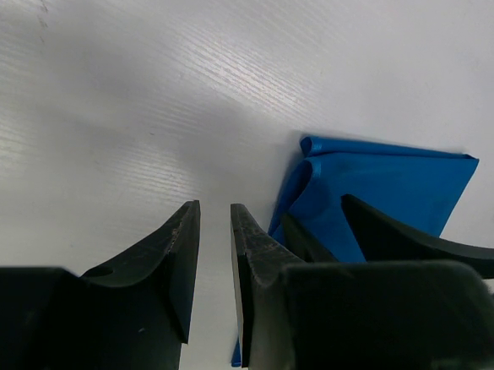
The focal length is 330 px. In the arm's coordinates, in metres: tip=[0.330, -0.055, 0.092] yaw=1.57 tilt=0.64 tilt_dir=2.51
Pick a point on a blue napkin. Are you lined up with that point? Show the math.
Blue napkin: at (416, 186)
Where the gripper would land if lowered straight down: (167, 153)
Offset right in the picture ≈ 0.251 m
Offset up in the picture ≈ -0.069 m
Picture right, in the arm's axes = (cos(yaw), sin(yaw)) = (cos(1.57), sin(1.57)) = (0.001, 1.000)
Picture up, in the arm's axes = (-sin(yaw), cos(yaw)) = (-1.000, 0.001)
Move = offset right × picture right + offset up × picture up = 0.251 × (0.001, 1.000) + (-0.069) × (-1.000, 0.001) = (0.069, 0.251) m
Target = tip + move = (0.330, -0.055) + (0.069, 0.251) = (0.399, 0.196) m
Distance to move = √(0.069² + 0.251²) = 0.260 m
Lined up (within 0.02 m)? 0.260 ≥ 0.02, so no
